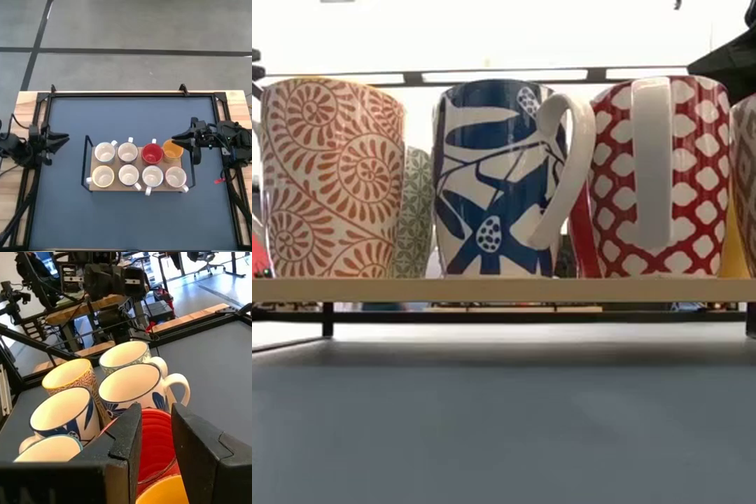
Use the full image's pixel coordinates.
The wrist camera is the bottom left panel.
The orange mug @ [161, 492] closer than 40 mm to the fingertips? no
